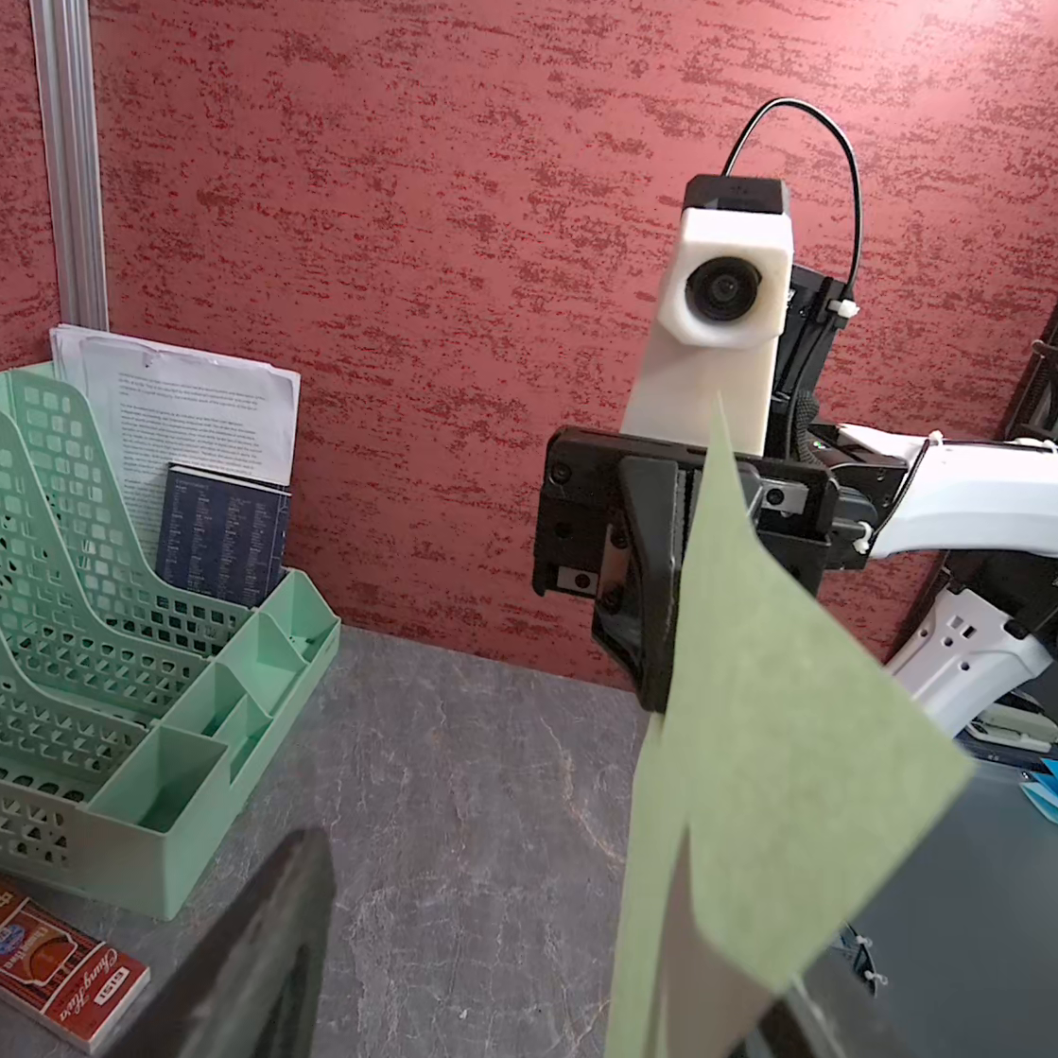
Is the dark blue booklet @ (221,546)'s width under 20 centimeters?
yes
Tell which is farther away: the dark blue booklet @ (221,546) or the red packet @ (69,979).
the dark blue booklet
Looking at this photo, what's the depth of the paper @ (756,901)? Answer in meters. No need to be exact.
0.06 meters
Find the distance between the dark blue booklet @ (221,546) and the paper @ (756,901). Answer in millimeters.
712 millimeters
